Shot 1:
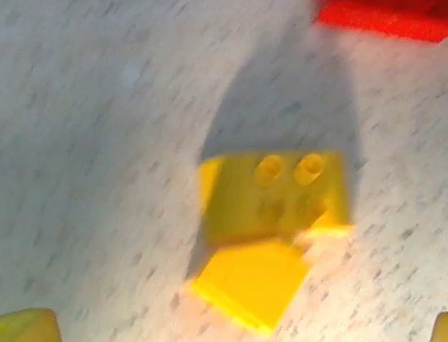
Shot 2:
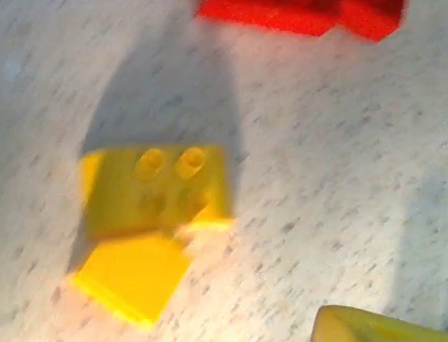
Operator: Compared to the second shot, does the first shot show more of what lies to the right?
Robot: no
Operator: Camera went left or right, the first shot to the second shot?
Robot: right
